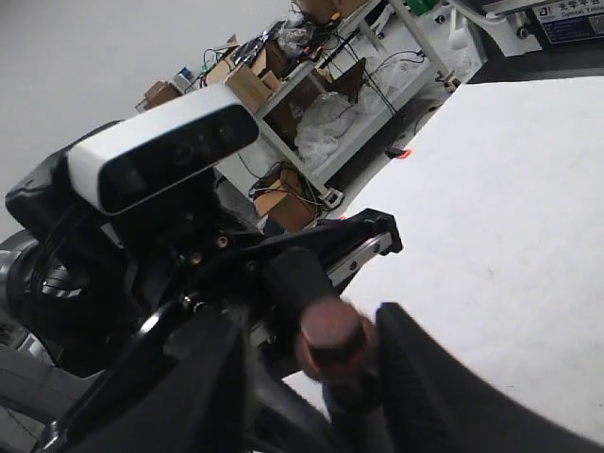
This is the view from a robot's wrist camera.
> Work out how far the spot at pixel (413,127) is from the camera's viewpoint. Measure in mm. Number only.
2408
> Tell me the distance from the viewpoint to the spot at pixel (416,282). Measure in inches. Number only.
19.9
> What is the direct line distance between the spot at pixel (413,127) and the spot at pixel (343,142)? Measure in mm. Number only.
388
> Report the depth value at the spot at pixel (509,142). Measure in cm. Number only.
58.5
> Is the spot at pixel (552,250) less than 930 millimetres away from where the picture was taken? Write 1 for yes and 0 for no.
1
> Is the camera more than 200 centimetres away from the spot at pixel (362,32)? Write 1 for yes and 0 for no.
1
